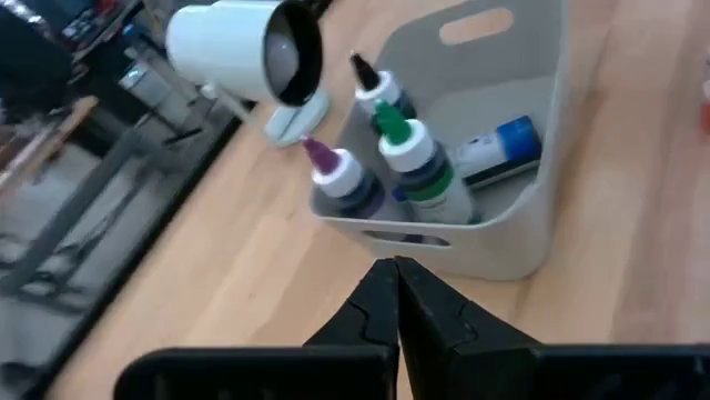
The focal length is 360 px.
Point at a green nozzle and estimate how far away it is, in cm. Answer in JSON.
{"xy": [395, 128], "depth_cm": 19.7}
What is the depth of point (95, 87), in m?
2.210
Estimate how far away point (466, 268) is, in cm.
22.3
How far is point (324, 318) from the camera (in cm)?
28.9
